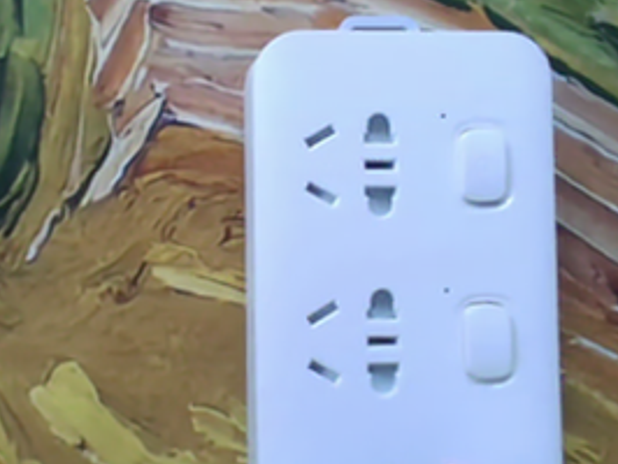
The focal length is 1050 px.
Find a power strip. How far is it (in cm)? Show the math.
Pixel: (403, 277)
Opposite edges: (247, 277), (556, 272)
Span in pixels = sqrt((556 - 247)**2 + (277 - 272)**2) = 309 px
Real span ~ 7.3 cm
Distance from the camera = focal length * real span / span in pixels = 1050 * 7.3 / 309 = 24.8 cm
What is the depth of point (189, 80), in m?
0.270
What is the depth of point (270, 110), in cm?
24.4
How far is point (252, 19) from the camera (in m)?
0.272
